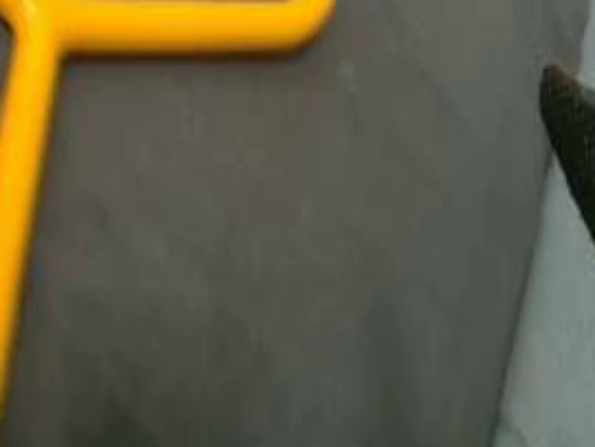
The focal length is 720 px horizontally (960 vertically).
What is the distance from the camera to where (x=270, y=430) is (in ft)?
0.604

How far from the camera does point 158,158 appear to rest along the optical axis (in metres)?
0.184

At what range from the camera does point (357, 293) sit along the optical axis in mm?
214

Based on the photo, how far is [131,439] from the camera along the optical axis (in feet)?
0.527

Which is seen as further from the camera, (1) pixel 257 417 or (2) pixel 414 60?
(2) pixel 414 60

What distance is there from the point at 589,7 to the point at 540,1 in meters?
0.038

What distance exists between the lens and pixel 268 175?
20.5 cm

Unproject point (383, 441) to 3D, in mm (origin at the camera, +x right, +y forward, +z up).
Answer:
(22, 206, -43)

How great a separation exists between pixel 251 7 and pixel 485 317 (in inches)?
4.24

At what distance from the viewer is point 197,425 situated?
0.563 feet

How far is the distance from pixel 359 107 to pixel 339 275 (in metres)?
0.047

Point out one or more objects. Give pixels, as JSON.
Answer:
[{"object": "yellow plastic hanger", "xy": [151, 29]}]

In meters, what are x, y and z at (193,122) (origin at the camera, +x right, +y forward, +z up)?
(-0.029, 0.194, 0.021)

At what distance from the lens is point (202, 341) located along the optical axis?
178 millimetres

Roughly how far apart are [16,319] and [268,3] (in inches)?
4.08

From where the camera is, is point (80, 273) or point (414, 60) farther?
point (414, 60)

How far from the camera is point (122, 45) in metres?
0.179
